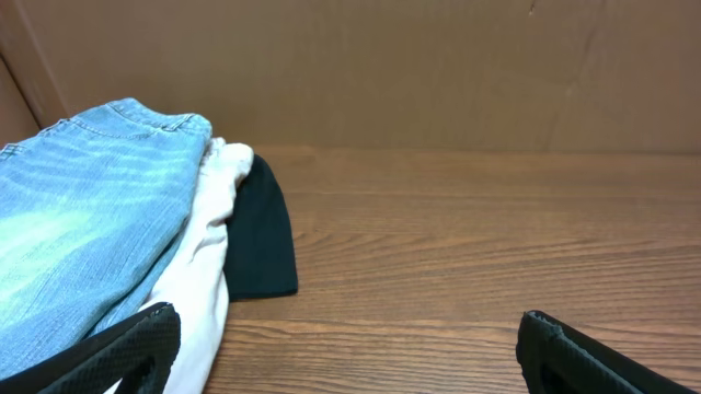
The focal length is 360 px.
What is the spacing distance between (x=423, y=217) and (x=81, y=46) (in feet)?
1.799

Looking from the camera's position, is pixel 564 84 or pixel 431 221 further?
pixel 564 84

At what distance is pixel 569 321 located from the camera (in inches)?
12.01

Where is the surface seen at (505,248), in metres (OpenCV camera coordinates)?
(0.167, 0.055, 0.387)

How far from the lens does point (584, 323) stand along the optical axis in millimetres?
303

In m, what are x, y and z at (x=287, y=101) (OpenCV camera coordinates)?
(-0.103, -0.154, 0.565)

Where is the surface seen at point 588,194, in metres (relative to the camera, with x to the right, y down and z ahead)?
(0.335, -0.006, 0.499)

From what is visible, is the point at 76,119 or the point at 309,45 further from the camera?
the point at 309,45

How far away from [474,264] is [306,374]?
0.660ft

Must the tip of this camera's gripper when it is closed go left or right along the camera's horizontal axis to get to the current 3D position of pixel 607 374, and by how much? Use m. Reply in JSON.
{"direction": "right", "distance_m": 0.047}

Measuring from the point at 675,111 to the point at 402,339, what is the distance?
0.636 m

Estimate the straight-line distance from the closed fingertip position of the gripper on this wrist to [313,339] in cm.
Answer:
20.4

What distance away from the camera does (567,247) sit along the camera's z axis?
1.287 ft

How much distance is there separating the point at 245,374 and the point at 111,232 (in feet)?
0.547

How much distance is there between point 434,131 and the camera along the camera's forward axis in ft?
1.963

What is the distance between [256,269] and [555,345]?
28.9cm

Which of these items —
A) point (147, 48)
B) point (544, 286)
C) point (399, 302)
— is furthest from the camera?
point (147, 48)

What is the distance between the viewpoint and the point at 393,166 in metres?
0.551

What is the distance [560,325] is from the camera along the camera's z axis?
0.080 metres

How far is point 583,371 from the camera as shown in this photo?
0.070 meters

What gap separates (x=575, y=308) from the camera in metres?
0.318

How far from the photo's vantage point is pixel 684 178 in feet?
1.805

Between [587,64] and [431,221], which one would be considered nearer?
[431,221]

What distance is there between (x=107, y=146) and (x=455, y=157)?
0.486 meters

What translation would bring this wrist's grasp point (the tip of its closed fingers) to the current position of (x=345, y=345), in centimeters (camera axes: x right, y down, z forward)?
(-0.4, 8.1, 18.2)

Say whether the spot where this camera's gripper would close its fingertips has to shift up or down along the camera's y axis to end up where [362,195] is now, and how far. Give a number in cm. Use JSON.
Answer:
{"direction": "up", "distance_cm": 3.8}

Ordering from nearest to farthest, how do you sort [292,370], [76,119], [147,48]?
[292,370] → [76,119] → [147,48]
